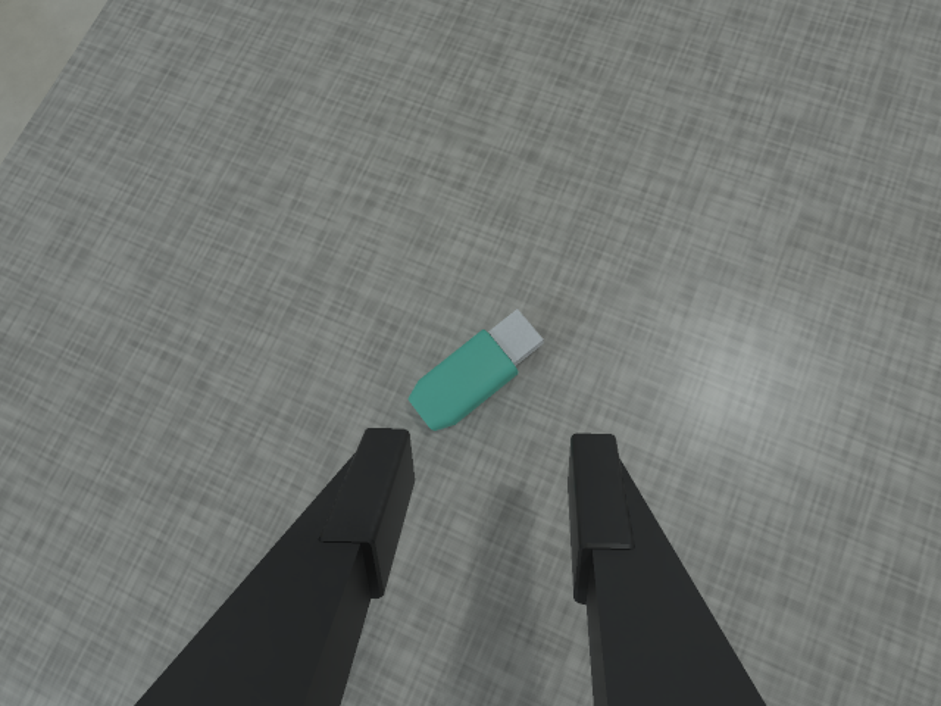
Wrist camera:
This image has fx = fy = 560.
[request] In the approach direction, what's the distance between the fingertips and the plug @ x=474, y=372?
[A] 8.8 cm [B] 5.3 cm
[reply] B
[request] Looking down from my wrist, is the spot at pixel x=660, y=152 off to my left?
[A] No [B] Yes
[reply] A
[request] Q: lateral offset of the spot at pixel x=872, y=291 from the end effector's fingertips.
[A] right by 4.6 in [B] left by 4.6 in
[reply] A
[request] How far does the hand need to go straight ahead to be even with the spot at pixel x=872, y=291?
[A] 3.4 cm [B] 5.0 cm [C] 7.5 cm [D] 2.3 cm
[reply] C
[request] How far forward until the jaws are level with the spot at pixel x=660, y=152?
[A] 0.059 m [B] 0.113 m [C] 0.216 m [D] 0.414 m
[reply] B
